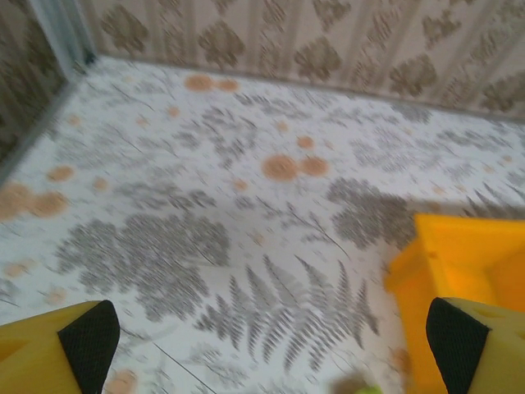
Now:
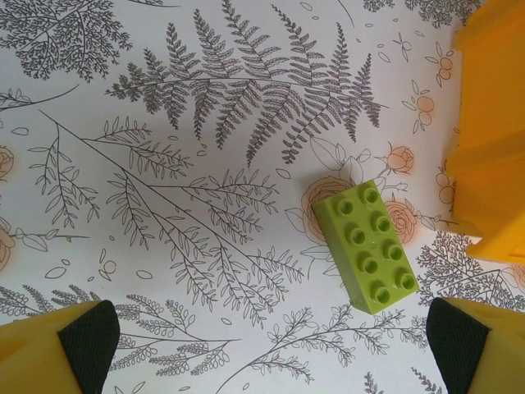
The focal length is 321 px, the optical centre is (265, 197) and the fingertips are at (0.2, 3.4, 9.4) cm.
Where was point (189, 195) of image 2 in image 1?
out of view
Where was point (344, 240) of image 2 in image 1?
out of view
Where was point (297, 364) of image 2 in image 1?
out of view
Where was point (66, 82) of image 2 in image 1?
[170, 323]
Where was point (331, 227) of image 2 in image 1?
out of view
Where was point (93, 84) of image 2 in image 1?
[186, 322]
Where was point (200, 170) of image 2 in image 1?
[254, 381]
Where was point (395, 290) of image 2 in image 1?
out of view
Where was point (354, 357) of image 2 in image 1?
out of view
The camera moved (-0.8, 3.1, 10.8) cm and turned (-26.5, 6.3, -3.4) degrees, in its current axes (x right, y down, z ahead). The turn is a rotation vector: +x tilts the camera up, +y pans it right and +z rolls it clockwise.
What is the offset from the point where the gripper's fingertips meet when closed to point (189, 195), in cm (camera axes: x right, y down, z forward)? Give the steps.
Same point in image 1: out of view, so can't triangulate
Depth ≈ 16.8 cm
Right of the camera = (x - centre x) × depth / focal length = (189 - 265) × 16.8 / 321 = -4.0 cm
Down from the camera = (y - centre y) × depth / focal length = (195 - 197) × 16.8 / 321 = -0.1 cm
Offset = (right, down, depth) - fingertips = (-4.0, -0.1, 16.8) - (0.2, 3.4, 9.4) = (-4.2, -3.5, 7.4) cm
If I closed now, would that point be between the fingertips? no
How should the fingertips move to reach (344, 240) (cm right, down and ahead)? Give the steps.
Same point in image 1: out of view, so can't triangulate
Depth ≈ 16.4 cm
Right of the camera = (x - centre x) × depth / focal length = (344 - 265) × 16.4 / 321 = 4.0 cm
Down from the camera = (y - centre y) × depth / focal length = (240 - 197) × 16.4 / 321 = 2.2 cm
Offset = (right, down, depth) - fingertips = (4.0, 2.2, 16.4) - (0.2, 3.4, 9.4) = (3.8, -1.2, 7.0) cm
If I closed now, would that point be between the fingertips? no
